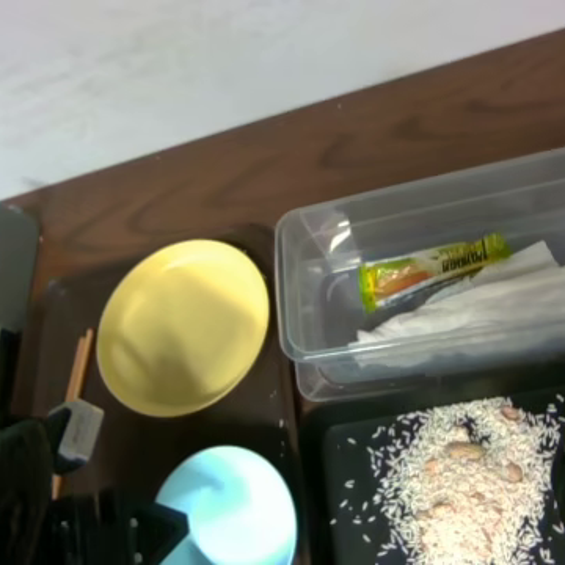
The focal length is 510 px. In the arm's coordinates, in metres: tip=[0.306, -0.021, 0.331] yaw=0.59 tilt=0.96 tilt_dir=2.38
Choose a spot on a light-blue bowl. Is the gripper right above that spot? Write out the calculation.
Light-blue bowl: pixel (225, 487)
Where the gripper would land: (432, 533)
Gap right in the image ≈ -0.164 m
Gap up in the image ≈ 0.036 m
Image right, in the arm's axes = (cos(yaw), sin(yaw)) = (cos(0.59), sin(0.59)) = (0.831, 0.556)
Image up, in the arm's axes = (-sin(yaw), cos(yaw)) = (-0.556, 0.831)
Move = gap right * image right + gap up * image up = -0.164 * (0.831, 0.556) + 0.036 * (-0.556, 0.831) = (-0.156, -0.061) m
Target = tip + move = (0.306, -0.021) + (-0.156, -0.061) = (0.150, -0.082) m
Distance to move = sqrt((-0.156)^2 + (-0.061)^2) = 0.168 m
Lined up (within 0.02 m)? 0.168 >= 0.02, so no
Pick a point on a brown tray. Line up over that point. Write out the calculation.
Brown tray: pixel (145, 444)
Where the gripper would land: (432, 533)
Gap right in the image ≈ -0.253 m
Gap up in the image ≈ 0.077 m
Image right, in the arm's axes = (cos(yaw), sin(yaw)) = (cos(0.59), sin(0.59)) = (0.831, 0.556)
Image up, in the arm's axes = (-sin(yaw), cos(yaw)) = (-0.556, 0.831)
Move = gap right * image right + gap up * image up = -0.253 * (0.831, 0.556) + 0.077 * (-0.556, 0.831) = (-0.253, -0.077) m
Target = tip + move = (0.306, -0.021) + (-0.253, -0.077) = (0.053, -0.098) m
Distance to move = sqrt((-0.253)^2 + (-0.077)^2) = 0.264 m
Lined up before moving (within 0.02 m)? 0.264 >= 0.02, so no
